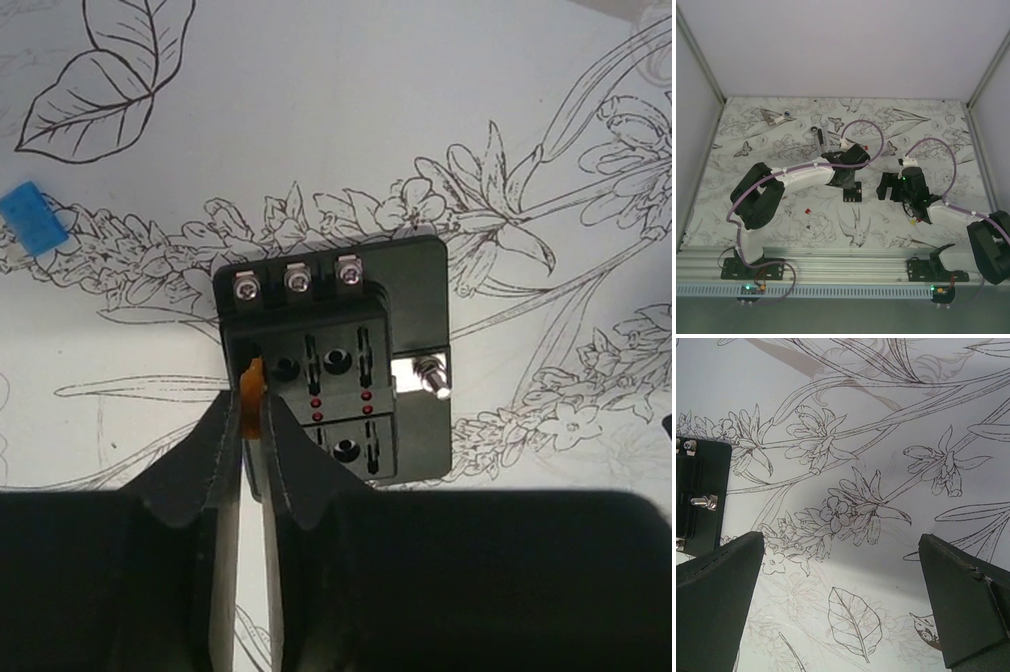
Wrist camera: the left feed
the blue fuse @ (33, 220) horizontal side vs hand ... Left.
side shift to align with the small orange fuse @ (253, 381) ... 0.6 centimeters right.
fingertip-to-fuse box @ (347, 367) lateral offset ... 3.2 centimeters right.
